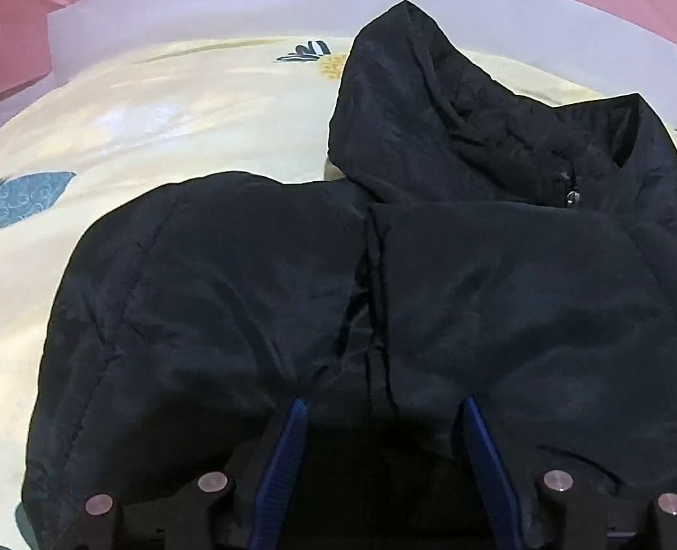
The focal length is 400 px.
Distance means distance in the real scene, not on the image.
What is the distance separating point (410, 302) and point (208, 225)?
83mm

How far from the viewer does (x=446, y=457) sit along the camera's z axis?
0.350ft

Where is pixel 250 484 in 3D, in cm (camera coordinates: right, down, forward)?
(-2.0, 4.4, 7.6)

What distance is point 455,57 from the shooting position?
326 mm

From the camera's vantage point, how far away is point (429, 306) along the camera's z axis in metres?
0.127

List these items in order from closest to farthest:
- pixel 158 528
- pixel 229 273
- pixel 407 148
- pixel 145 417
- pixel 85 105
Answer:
pixel 158 528 → pixel 145 417 → pixel 229 273 → pixel 407 148 → pixel 85 105

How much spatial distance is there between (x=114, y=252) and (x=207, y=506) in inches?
4.38

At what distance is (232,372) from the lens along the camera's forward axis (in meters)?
0.123

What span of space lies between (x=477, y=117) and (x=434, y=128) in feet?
0.173

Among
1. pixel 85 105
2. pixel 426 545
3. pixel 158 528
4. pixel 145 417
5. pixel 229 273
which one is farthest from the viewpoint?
pixel 85 105

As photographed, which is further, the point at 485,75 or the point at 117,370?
the point at 485,75

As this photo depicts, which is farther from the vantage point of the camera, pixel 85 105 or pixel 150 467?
pixel 85 105

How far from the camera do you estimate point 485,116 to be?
26.1 cm

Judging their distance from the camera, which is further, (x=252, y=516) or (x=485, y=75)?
(x=485, y=75)

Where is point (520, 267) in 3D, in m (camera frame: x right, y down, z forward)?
(0.063, -0.003, 0.128)

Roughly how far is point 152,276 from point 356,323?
77 mm

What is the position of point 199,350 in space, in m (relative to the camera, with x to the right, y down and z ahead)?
(-0.047, 0.024, 0.125)

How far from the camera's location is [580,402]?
10.4cm

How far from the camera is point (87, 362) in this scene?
11.7cm

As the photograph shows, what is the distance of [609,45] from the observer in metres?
0.473

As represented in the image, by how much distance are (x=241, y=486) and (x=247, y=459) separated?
1.0cm

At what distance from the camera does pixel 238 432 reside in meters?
0.113

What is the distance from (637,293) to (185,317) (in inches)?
6.37
